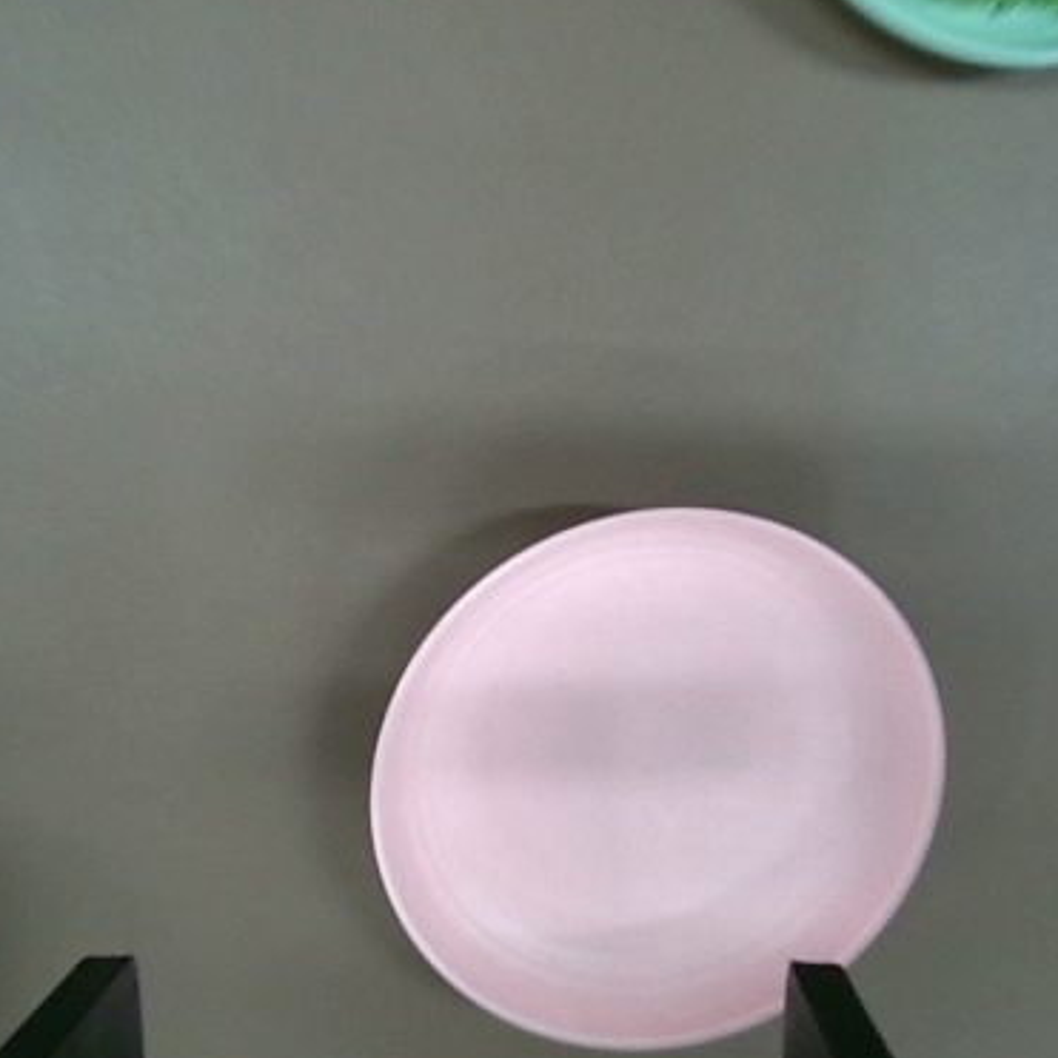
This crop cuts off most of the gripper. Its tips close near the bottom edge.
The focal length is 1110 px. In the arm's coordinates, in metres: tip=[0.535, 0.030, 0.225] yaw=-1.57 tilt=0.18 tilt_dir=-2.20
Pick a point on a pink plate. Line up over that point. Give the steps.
Pink plate: at (665, 748)
Spot straight below the gripper: (410, 687)
Offset right in the image ≈ 0.091 m
Offset up in the image ≈ -0.034 m
Image right, in the arm's axes = (cos(yaw), sin(yaw)) = (cos(-1.57), sin(-1.57)) = (0.001, -1.000)
Image up, in the arm's axes = (-sin(yaw), cos(yaw)) = (1.000, 0.001)
Move = offset right × image right + offset up × image up = 0.091 × (0.001, -1.000) + (-0.034) × (1.000, 0.001) = (-0.034, -0.091) m
Goal = tip + move = (0.535, 0.030) + (-0.034, -0.091) = (0.501, -0.061) m
Distance to move = √((-0.034)² + (-0.091)²) = 0.097 m
Lined up to begin with (within 0.02 m)? 0.097 ≥ 0.02, so no
